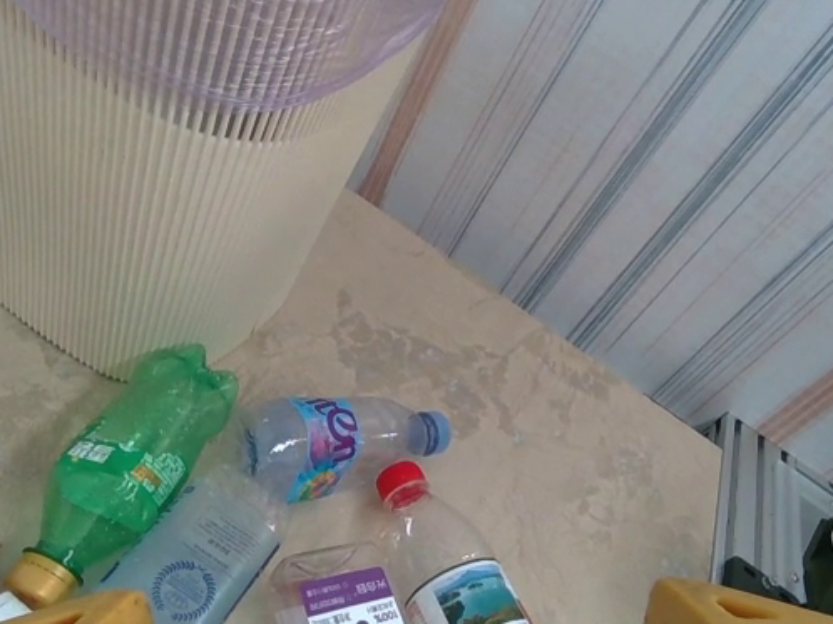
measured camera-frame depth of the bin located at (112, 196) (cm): 32
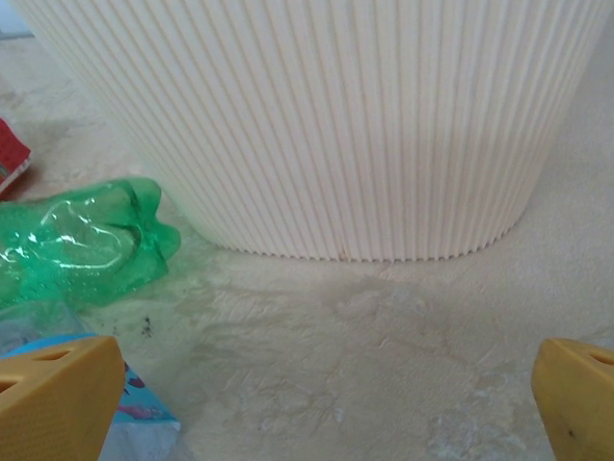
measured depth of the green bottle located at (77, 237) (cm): 17
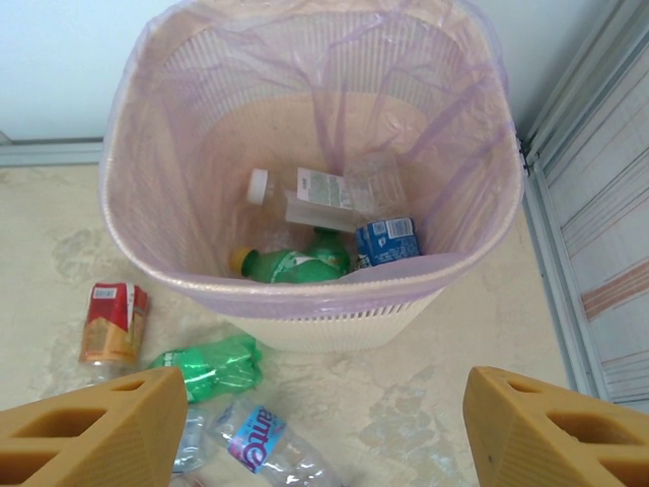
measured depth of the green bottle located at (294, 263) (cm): 40
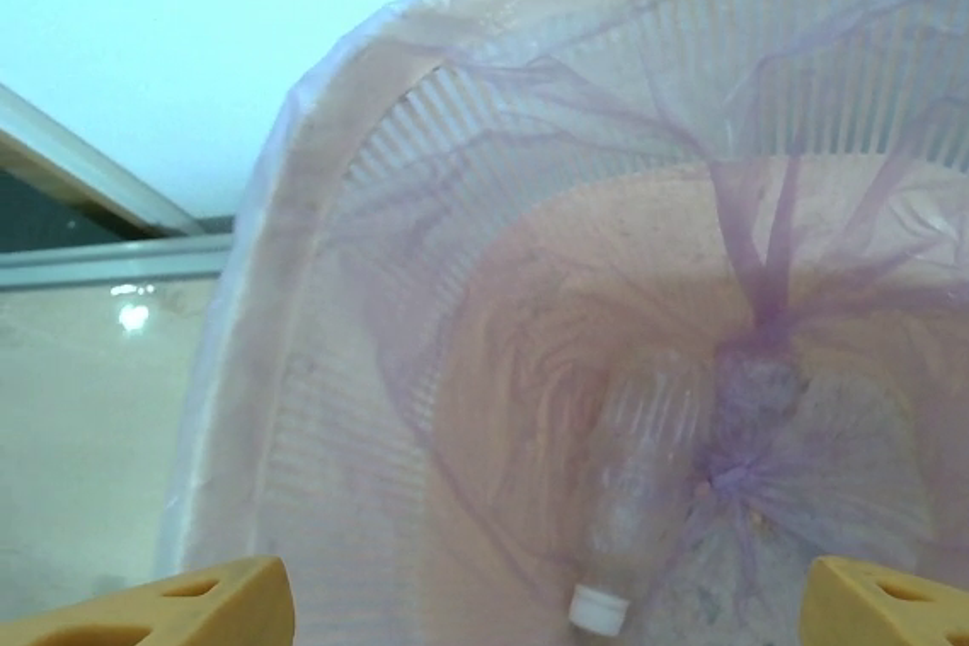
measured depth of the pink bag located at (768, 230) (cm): 30
